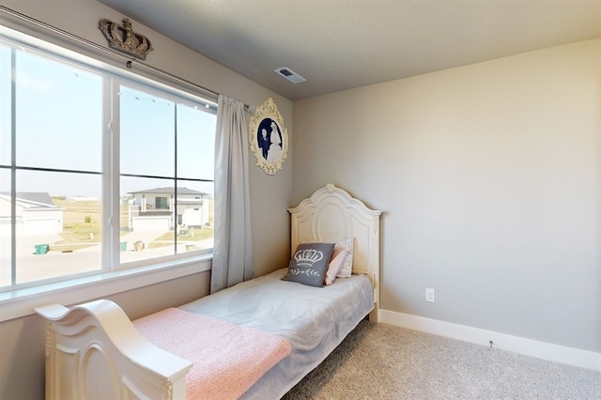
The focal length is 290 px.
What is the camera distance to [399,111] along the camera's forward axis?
274 cm

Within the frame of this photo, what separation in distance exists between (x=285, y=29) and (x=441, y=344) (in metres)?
2.67

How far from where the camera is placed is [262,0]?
1.66 m

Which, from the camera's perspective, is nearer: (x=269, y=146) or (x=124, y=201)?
(x=124, y=201)

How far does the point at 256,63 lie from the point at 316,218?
159 cm

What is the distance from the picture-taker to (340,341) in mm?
2031

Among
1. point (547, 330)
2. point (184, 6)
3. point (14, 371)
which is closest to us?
point (14, 371)

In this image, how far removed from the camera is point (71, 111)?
1.65 metres

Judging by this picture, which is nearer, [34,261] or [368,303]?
[34,261]

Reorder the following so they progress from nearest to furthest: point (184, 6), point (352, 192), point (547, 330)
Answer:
point (184, 6) → point (547, 330) → point (352, 192)

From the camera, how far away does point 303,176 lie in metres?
3.28

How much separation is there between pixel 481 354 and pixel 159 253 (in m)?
2.54

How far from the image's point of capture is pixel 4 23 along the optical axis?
1313 millimetres

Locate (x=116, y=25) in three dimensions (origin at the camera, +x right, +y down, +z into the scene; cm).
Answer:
(-110, -104, 173)

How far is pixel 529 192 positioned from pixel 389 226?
111 centimetres

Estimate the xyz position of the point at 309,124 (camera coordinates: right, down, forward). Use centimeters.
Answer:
(10, -85, 325)

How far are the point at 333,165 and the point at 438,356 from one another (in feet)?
6.29

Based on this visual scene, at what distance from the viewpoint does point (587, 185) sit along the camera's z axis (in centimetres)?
205

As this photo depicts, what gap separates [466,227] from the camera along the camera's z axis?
2.46m

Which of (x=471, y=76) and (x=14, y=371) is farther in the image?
(x=471, y=76)

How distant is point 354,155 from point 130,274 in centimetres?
219

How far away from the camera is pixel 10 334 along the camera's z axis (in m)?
1.32

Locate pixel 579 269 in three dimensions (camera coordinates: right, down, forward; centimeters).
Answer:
(200, 50, 208)
